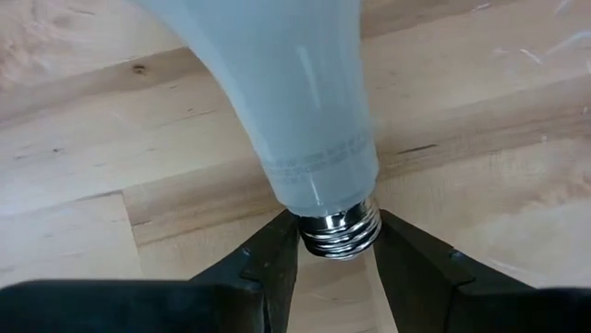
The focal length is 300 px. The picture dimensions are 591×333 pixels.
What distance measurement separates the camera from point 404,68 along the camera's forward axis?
0.331 feet

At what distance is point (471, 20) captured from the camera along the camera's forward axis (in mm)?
100

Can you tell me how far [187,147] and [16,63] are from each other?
6.6 cm

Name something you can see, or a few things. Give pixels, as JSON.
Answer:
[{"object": "single lightbulb", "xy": [287, 103]}]

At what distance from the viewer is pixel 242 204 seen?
0.345ft

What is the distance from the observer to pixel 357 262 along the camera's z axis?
0.349 ft

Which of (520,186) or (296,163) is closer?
(296,163)

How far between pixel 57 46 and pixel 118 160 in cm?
4.4

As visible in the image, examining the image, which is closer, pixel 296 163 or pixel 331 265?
pixel 296 163

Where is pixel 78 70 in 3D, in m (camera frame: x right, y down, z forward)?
(-0.076, -0.034, 0.102)

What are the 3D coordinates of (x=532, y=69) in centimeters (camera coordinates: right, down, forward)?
(8.0, -3.4, 10.0)

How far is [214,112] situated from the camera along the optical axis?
0.337ft

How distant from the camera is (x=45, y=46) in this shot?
0.334 ft

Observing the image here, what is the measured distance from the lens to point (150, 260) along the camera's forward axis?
0.107 metres

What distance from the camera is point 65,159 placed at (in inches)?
4.12

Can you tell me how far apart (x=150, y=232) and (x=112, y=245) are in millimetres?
15
